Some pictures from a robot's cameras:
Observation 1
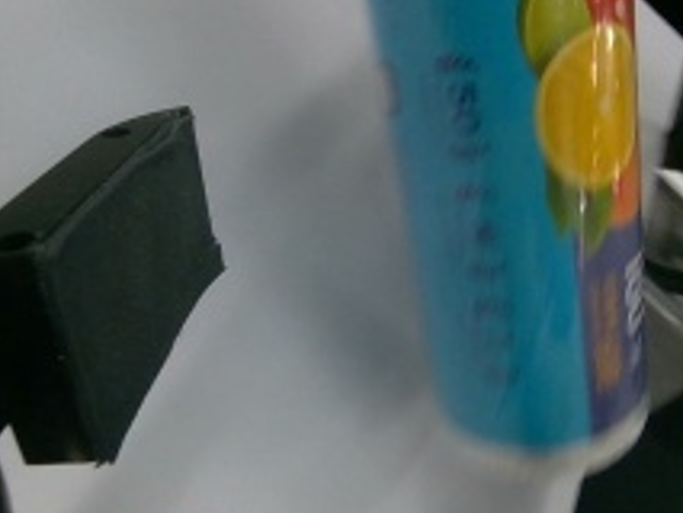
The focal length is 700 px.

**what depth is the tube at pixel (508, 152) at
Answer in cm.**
around 14.0 cm

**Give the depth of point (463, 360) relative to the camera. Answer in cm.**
around 16.3 cm

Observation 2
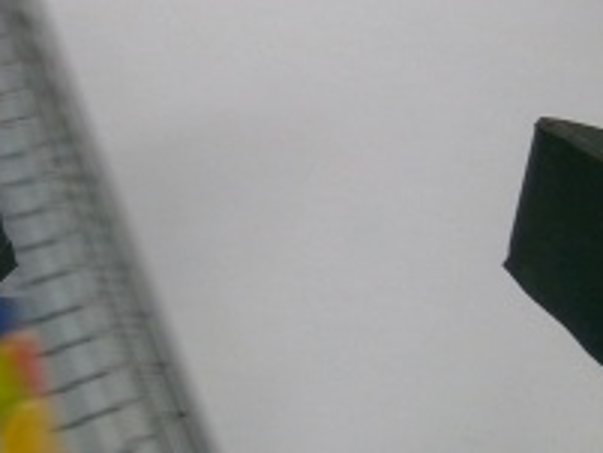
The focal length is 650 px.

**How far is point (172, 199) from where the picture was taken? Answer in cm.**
around 25.0 cm

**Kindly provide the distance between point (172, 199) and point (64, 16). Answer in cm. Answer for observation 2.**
around 9.4 cm

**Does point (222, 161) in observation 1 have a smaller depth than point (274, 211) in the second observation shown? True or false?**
true

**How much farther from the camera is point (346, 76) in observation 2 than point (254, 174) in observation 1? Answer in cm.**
7.2 cm

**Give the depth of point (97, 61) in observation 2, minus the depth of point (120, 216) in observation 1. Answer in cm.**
17.8 cm

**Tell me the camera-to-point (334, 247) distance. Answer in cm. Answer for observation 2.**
around 26.7 cm

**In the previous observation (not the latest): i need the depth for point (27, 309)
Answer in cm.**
around 7.4 cm

